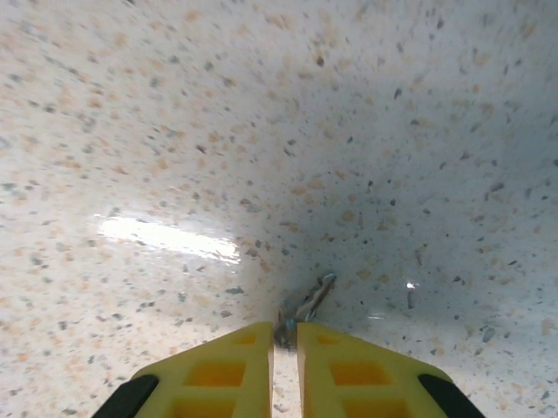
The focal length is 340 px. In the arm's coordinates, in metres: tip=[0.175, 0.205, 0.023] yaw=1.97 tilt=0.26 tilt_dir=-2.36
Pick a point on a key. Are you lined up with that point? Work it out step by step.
Key: pixel (309, 300)
Going straight down, the gripper lands at: (289, 310)
Error right in the image: about 0.007 m
Error up in the image: about 0.004 m
Image right, in the arm's axes = (cos(yaw), sin(yaw)) = (cos(1.97), sin(1.97)) = (-0.389, 0.921)
Image up, in the arm's axes = (-sin(yaw), cos(yaw)) = (-0.921, -0.389)
Move = error right * image right + error up * image up = 0.007 * (-0.389, 0.921) + 0.004 * (-0.921, -0.389) = (-0.006, 0.005) m
New position = tip + move = (0.175, 0.205) + (-0.006, 0.005) = (0.169, 0.210) m
Distance to move = sqrt((-0.006)^2 + 0.005^2) = 0.008 m
Lined up (within 0.02 m)? 0.008 < 0.02, so yes
